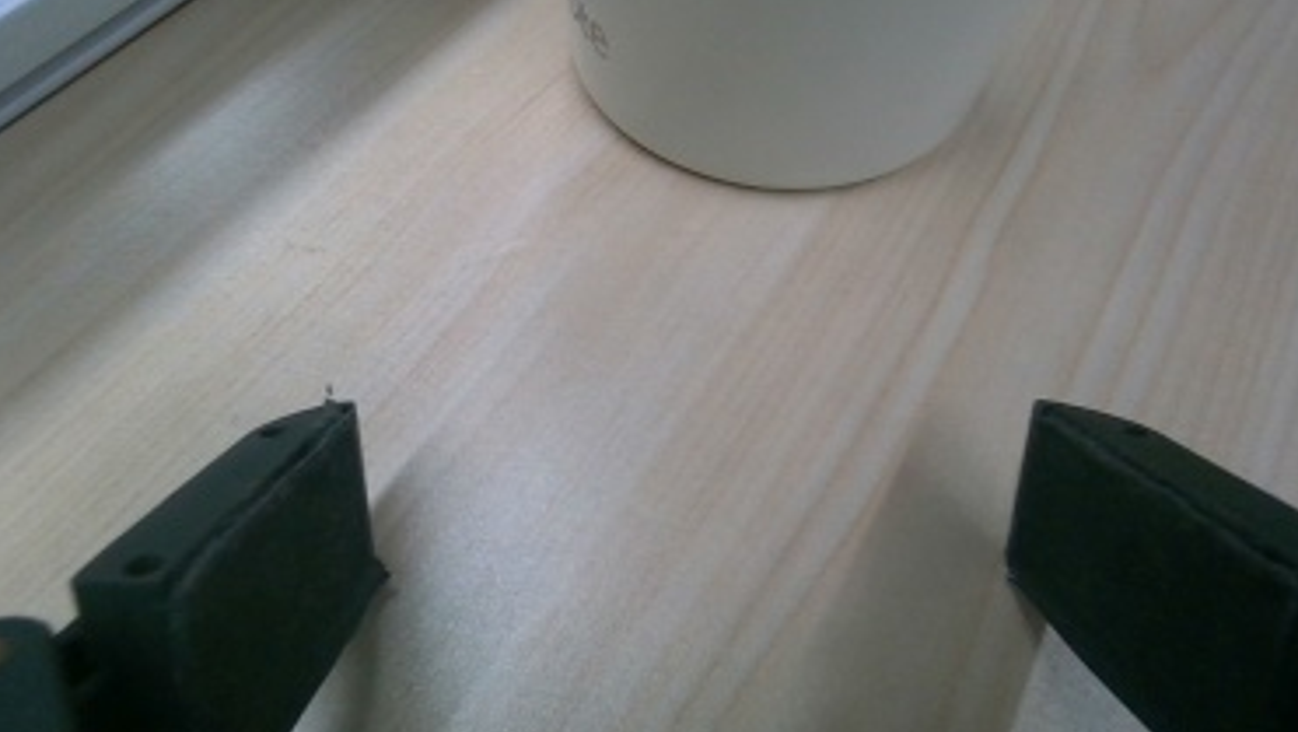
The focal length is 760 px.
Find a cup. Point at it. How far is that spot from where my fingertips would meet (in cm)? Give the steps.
Where the fingertips would meet: at (680, 443), depth ≈ 11.4 cm
Cup: at (792, 78), depth ≈ 11.2 cm
Ahead = object depth - fingertip depth = 11.2 - 11.4 = -0.2 cm
Right of the fingertips ≈ 1.7 cm
Down from the fingertips ≈ -5.4 cm
Straight-line distance = √(ahead² + right² + down²) = √((-0.2)² + 1.7² + (-5.4)²) = 5.7 cm
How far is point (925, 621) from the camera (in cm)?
10.3
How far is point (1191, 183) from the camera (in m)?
0.135
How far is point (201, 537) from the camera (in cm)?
6.2
